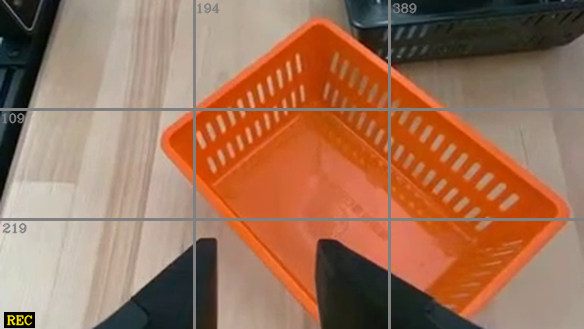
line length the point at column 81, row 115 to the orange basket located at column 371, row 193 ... 18.9 centimetres.
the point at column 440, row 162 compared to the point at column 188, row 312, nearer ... The point at column 188, row 312.
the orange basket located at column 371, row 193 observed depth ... 28.1 centimetres.
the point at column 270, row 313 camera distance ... 24.9 centimetres.
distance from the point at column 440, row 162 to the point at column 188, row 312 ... 21.2 centimetres.
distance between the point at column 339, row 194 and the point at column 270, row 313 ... 7.8 centimetres.
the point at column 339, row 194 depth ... 28.0 centimetres.
